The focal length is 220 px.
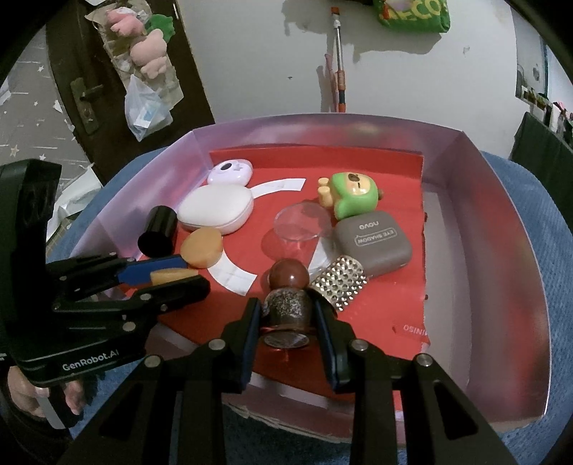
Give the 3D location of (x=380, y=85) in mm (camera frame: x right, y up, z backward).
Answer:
(438, 769, -748)

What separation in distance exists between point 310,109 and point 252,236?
109.2cm

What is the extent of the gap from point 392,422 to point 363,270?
0.301 ft

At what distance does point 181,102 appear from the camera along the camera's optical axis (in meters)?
0.87

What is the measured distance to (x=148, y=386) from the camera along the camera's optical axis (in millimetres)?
50

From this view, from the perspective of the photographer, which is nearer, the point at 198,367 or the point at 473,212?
the point at 198,367

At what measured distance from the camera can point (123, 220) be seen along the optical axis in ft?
0.58

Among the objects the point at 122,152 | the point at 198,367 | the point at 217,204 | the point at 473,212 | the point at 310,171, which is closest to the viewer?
the point at 198,367

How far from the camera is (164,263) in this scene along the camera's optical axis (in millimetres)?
153

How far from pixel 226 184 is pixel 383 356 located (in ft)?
0.65

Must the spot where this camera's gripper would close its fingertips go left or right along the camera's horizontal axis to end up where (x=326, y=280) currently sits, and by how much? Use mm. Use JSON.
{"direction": "right", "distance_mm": 21}

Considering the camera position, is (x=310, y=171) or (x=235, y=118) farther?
(x=235, y=118)

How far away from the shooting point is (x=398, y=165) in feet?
0.60

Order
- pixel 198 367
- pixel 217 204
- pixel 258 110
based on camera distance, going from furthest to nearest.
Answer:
1. pixel 258 110
2. pixel 217 204
3. pixel 198 367

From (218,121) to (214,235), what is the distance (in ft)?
4.37

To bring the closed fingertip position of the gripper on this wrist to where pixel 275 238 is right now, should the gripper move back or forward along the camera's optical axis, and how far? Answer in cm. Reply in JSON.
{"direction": "forward", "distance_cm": 5.1}

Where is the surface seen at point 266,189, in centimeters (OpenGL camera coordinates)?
(-2.1, 6.2, -22.4)

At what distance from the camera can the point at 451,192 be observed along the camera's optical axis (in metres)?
0.17

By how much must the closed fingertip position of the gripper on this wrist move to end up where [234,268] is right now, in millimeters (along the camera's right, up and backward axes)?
(-43, 21, -38)

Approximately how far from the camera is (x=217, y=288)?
156 millimetres

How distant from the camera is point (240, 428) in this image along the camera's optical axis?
9.3 centimetres

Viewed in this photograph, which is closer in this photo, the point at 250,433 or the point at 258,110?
the point at 250,433

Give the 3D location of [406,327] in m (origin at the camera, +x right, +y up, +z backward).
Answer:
(0.069, -0.046, -0.108)

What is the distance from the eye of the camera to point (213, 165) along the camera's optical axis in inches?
10.70

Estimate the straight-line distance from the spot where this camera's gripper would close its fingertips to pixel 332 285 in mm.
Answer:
31

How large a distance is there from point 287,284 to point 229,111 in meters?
1.34

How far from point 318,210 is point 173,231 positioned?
13.6cm
